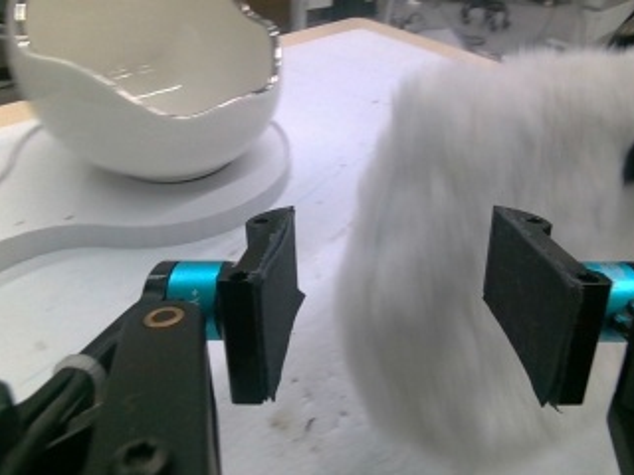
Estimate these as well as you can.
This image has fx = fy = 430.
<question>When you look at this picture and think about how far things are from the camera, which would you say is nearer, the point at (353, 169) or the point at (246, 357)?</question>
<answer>point at (246, 357)</answer>
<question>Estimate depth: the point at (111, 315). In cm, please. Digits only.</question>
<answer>20.4</answer>
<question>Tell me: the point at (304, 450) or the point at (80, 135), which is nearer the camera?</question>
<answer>point at (304, 450)</answer>
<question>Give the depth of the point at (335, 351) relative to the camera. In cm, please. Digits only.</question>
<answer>19.7</answer>
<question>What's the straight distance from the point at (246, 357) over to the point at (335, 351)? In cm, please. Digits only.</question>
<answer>12.1</answer>
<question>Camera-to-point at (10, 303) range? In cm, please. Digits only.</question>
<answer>20.4</answer>
